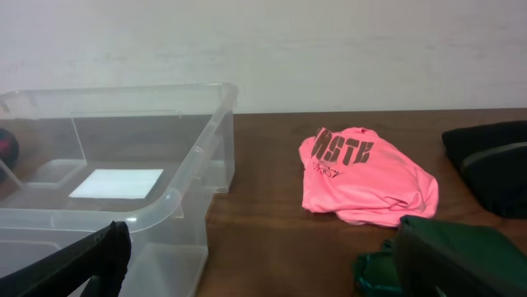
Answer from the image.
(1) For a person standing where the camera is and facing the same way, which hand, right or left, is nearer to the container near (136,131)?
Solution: left
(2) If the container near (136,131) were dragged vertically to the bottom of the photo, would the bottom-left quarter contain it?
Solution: yes
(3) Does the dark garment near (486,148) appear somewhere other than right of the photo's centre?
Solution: no
